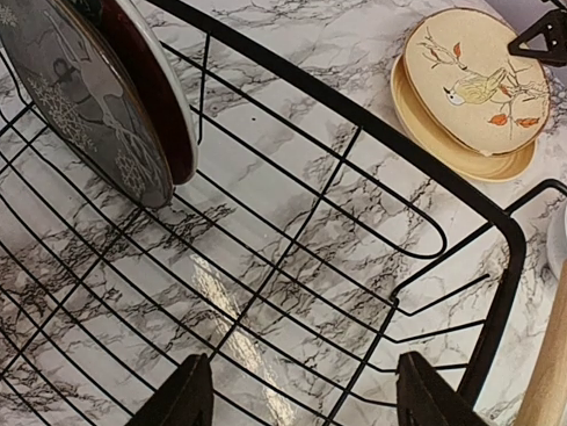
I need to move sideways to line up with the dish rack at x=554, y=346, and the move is 10.3 centimeters to the right.
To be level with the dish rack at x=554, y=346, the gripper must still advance 2.3 centimeters.
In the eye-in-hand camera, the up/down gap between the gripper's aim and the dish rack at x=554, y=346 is 3.1 centimeters down.
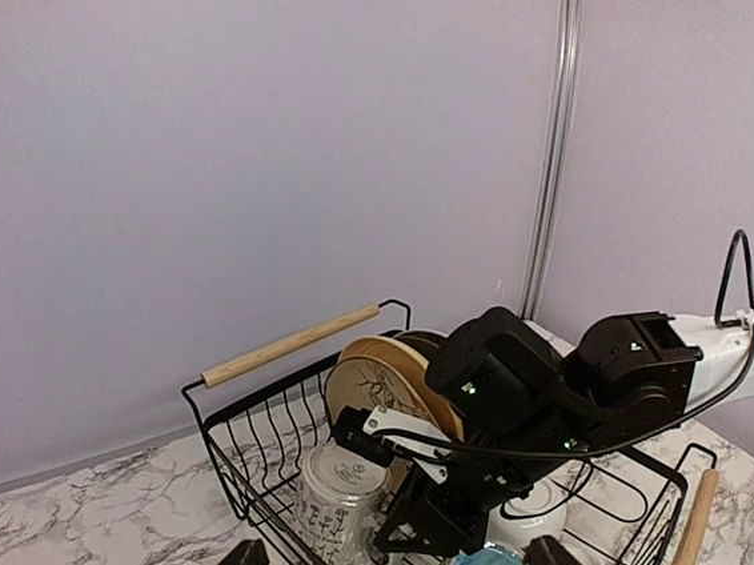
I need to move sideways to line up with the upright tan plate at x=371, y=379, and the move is 2.7 centimeters to the left.
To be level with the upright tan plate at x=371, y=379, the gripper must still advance 37.0 centimeters.
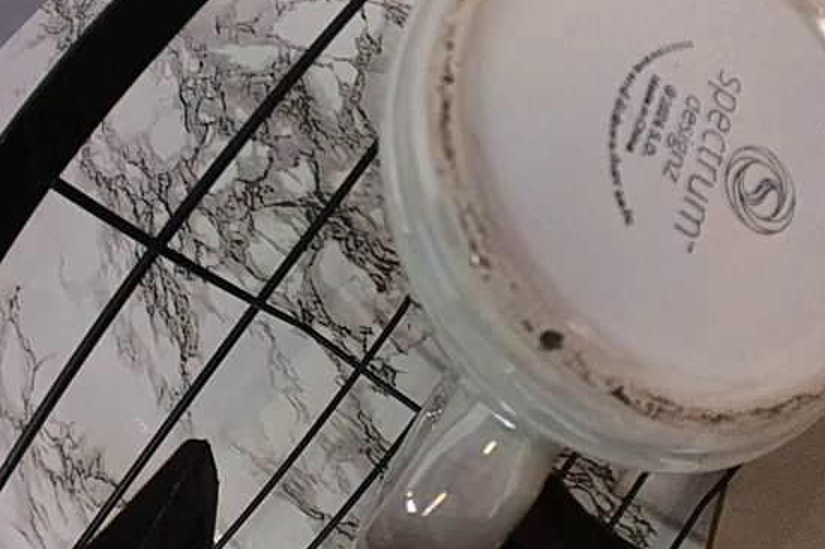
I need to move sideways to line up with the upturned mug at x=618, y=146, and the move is 3.1 centimeters to the right.
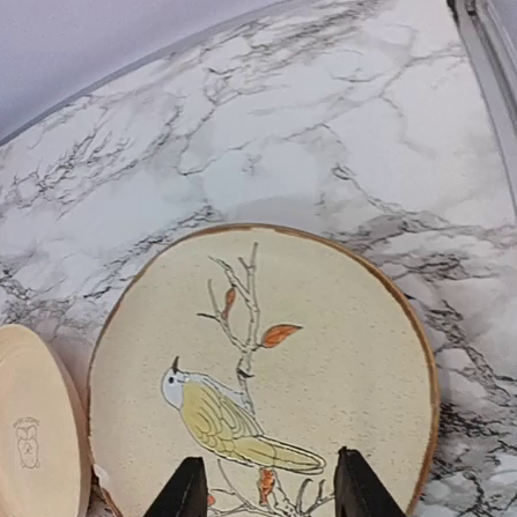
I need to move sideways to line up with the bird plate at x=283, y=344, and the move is 0.8 centimeters to the right.
